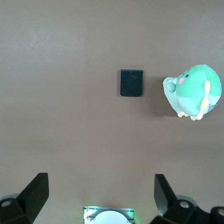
Prompt: Camera distance of the spot at (x=185, y=207)?
Response: 10.0 cm.

Prompt: Which is the closer of the two, the spot at (x=214, y=74) or the phone near (x=131, y=83)?
Response: The spot at (x=214, y=74).

Prompt: whether the spot at (x=52, y=65) is farther from the viewer than the spot at (x=24, y=174)
Reply YES or NO.
Response: NO.

